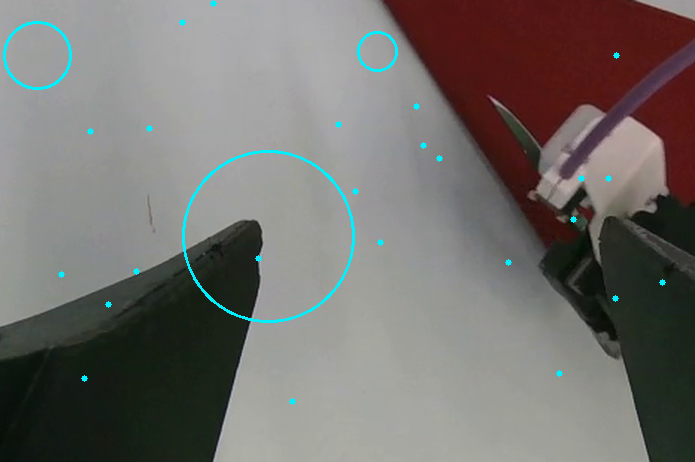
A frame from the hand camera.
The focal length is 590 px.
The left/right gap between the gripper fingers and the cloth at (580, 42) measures 0.136 m right.
